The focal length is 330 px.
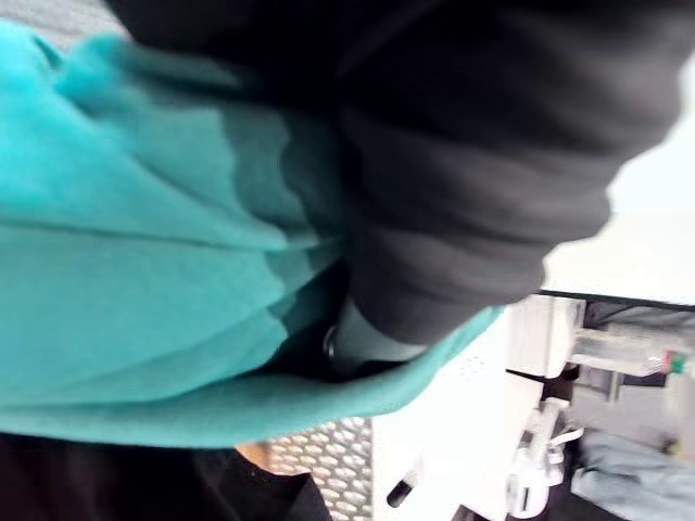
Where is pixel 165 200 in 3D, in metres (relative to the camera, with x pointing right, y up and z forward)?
(-0.042, 0.016, 0.073)

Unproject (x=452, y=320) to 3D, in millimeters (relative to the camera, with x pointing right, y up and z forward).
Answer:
(21, -11, 73)

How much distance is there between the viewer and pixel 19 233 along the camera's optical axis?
0.235 ft

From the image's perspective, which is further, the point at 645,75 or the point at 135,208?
the point at 135,208

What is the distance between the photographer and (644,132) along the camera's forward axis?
0.054 m

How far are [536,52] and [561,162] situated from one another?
0.018m

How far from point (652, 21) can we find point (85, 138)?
3.99 inches

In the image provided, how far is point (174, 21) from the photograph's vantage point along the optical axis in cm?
6.6

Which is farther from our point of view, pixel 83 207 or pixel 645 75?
pixel 83 207

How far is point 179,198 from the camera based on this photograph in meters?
0.073

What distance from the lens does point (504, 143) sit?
5.5 centimetres

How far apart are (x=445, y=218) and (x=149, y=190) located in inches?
2.53

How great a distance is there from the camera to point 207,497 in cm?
13.8

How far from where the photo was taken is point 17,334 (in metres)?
0.069

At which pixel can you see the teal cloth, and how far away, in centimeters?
[130,294], 7.4 centimeters

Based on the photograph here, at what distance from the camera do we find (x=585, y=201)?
6.4 centimetres

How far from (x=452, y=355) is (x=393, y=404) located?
0.019m
